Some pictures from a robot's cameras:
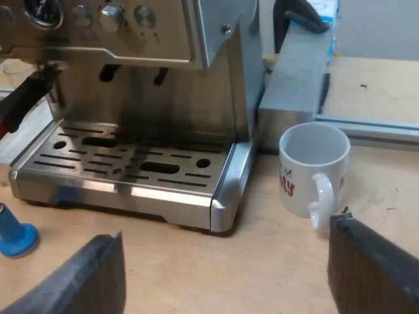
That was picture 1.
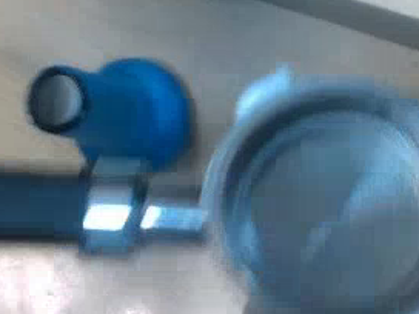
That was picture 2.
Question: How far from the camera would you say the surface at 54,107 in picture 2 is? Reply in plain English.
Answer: The surface at 54,107 in picture 2 is at a depth of 0.34 m.

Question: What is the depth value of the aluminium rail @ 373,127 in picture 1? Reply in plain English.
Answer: From the lens, the aluminium rail @ 373,127 in picture 1 is about 0.58 m away.

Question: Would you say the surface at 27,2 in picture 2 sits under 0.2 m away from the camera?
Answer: nope

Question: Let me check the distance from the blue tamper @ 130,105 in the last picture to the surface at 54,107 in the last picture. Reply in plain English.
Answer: The distance separating the blue tamper @ 130,105 in the last picture and the surface at 54,107 in the last picture is roughly 0.03 m.

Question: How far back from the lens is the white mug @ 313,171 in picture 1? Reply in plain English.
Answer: The estimated depth of the white mug @ 313,171 in picture 1 from the camera is 0.45 m.

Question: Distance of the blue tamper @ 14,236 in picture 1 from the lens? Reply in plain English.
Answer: The blue tamper @ 14,236 in picture 1 lies at roughly 0.51 m from the camera.

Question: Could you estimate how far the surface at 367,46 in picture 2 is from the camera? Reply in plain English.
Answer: The surface at 367,46 in picture 2 appears at a camera distance of 0.37 m.

